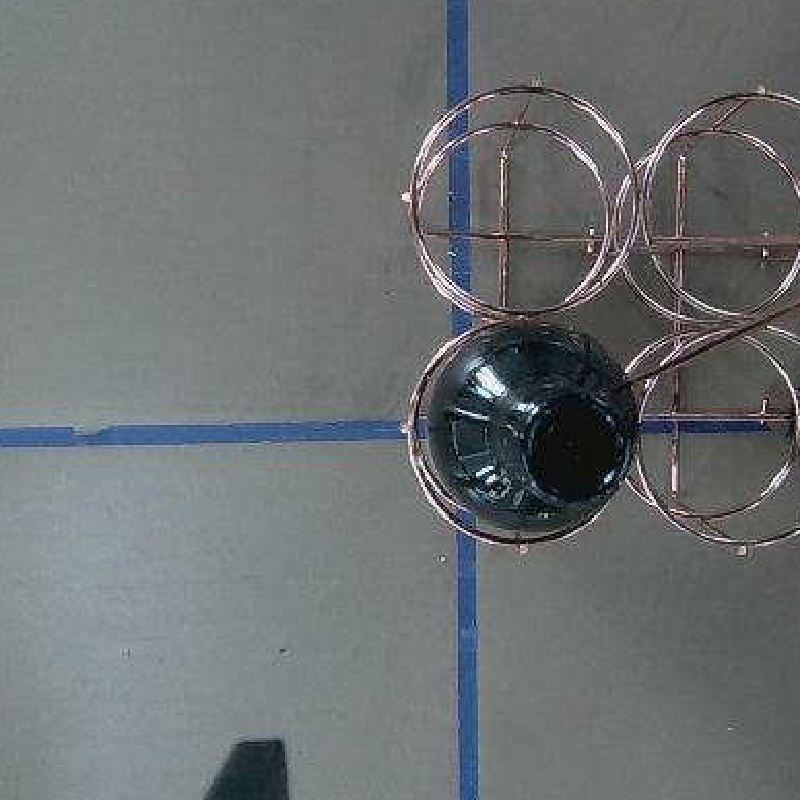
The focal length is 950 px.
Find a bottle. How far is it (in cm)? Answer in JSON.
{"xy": [530, 411], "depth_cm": 22.6}
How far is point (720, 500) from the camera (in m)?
0.48
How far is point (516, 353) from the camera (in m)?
0.31
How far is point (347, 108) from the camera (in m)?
0.46
